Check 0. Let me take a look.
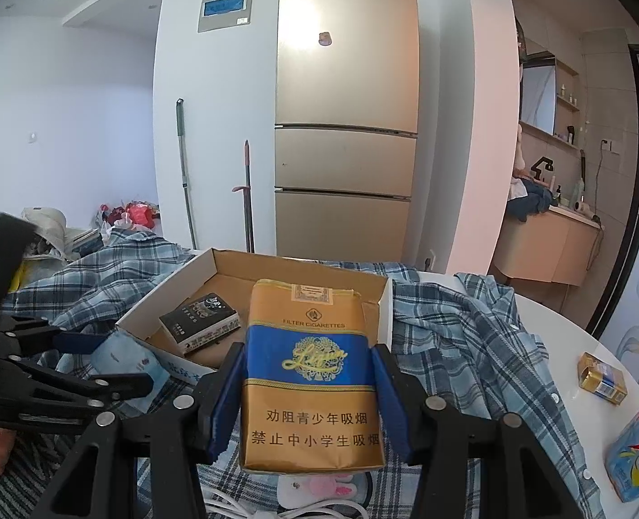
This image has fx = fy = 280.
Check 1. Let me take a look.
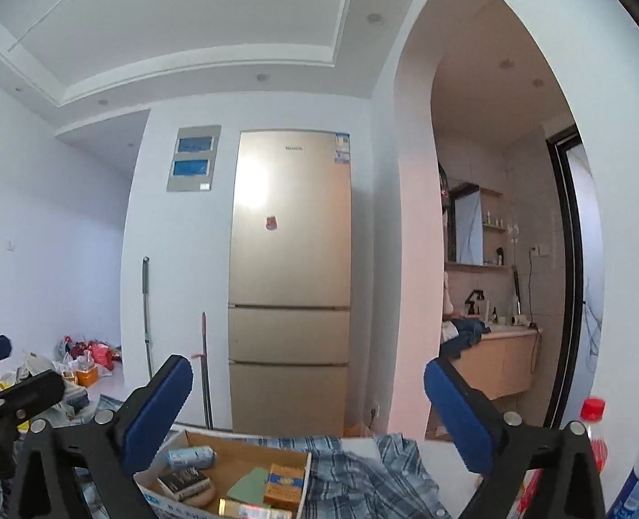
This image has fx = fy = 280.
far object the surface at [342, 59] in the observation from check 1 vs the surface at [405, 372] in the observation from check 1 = the surface at [342, 59] in the observation from check 1
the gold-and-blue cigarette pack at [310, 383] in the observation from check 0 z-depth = 10 cm
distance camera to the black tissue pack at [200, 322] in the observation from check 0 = 22 cm
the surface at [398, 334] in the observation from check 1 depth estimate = 125 cm
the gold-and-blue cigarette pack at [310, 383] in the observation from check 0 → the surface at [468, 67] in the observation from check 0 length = 134 cm
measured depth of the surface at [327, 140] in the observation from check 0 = 94 cm
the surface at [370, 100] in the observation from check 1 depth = 182 cm
